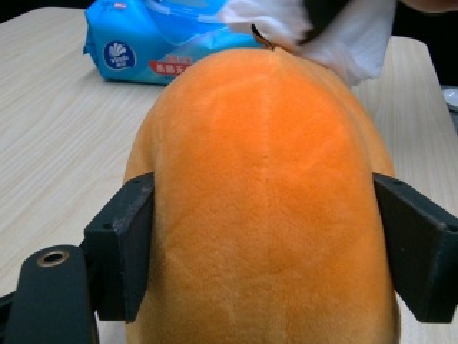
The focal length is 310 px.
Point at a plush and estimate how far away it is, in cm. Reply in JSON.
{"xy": [258, 145], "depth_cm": 7.4}
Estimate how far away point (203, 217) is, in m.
0.071
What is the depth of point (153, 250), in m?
0.078
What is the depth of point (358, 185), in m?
0.078
